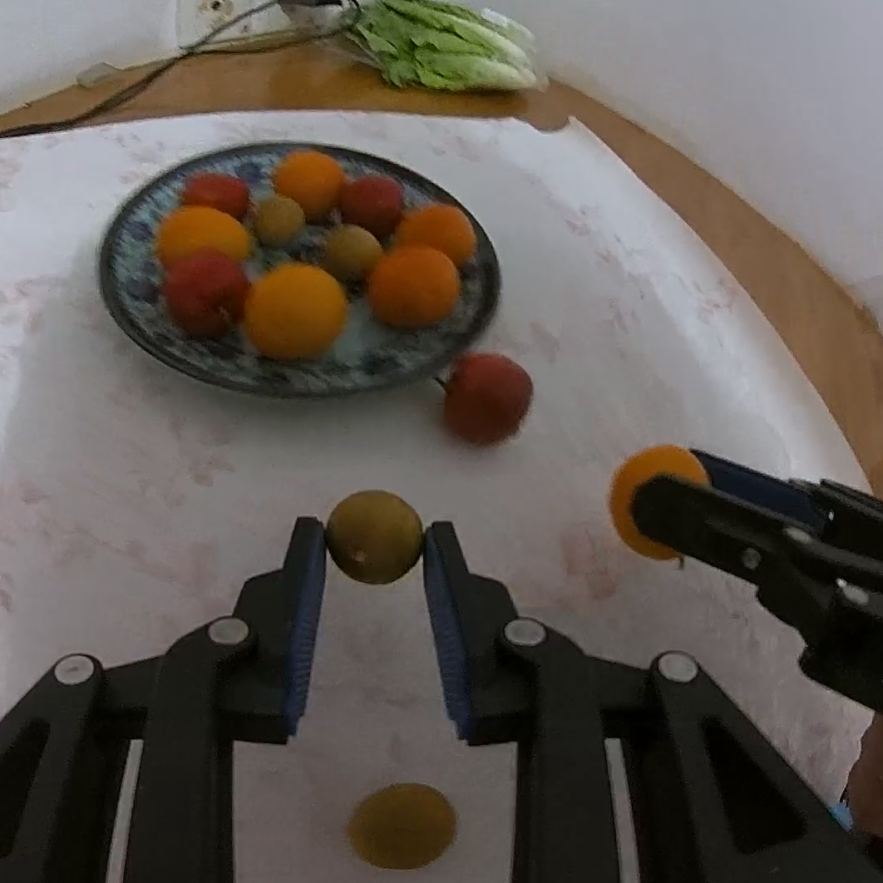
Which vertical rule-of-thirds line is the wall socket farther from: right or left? right
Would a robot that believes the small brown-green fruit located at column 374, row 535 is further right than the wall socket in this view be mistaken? no
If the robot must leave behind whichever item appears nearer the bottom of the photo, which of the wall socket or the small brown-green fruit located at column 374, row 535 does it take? the wall socket
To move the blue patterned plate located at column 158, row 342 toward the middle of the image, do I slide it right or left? right
